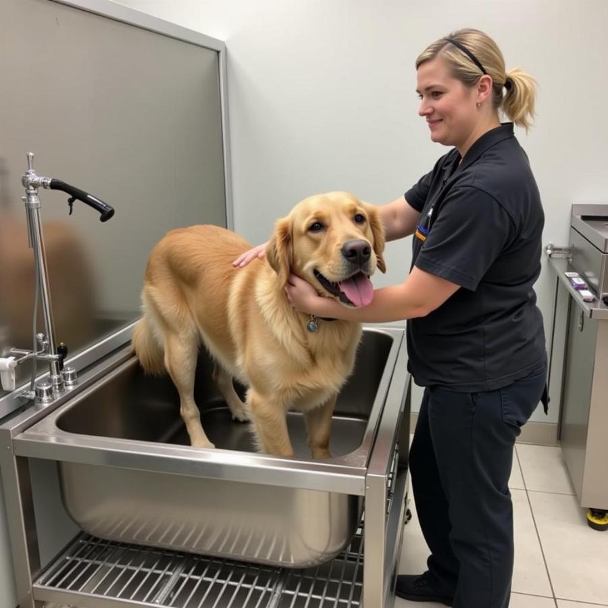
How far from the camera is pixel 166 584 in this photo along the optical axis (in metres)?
1.45

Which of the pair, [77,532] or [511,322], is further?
[77,532]

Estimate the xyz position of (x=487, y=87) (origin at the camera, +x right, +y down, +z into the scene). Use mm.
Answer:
(368, -434, 1181)

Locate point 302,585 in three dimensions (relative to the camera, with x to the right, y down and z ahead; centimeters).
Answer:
(0, 69, 144)

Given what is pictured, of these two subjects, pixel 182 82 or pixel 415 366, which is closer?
pixel 415 366

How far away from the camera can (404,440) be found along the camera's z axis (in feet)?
6.52

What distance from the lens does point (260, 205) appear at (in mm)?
2602

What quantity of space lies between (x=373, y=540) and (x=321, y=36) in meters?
1.93

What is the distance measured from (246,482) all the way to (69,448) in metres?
0.40

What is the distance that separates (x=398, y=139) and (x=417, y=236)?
1.16m

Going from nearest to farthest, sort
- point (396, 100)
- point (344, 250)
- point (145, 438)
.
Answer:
point (344, 250)
point (145, 438)
point (396, 100)

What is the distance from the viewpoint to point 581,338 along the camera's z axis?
7.14ft

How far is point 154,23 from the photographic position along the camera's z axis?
1.94 metres

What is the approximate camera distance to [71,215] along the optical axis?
1585 mm

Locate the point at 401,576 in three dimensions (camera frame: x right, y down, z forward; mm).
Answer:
(295, 824, 1780)

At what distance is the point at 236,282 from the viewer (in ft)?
5.25

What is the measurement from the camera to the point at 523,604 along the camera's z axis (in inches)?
67.9

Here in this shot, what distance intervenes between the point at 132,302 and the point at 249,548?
3.12 ft

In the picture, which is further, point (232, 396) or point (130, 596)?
point (232, 396)

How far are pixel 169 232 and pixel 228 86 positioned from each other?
956 mm

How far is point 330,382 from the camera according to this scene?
1438mm

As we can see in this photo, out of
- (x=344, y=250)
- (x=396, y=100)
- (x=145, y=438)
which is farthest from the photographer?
(x=396, y=100)

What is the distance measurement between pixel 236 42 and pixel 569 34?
1291 mm
